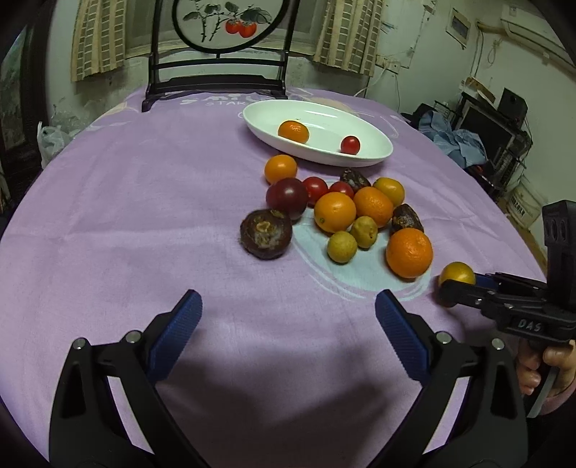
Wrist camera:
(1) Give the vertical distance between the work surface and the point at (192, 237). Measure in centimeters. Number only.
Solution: 0.0
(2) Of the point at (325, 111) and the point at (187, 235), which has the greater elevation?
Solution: point at (325, 111)
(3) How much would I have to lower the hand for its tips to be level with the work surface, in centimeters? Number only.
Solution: 2.5
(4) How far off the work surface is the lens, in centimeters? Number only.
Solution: 14.2
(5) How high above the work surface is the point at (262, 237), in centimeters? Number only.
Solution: 1.6
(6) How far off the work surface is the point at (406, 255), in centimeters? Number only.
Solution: 2.5
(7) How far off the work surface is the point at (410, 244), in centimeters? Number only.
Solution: 3.1
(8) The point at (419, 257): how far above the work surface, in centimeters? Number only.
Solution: 2.8
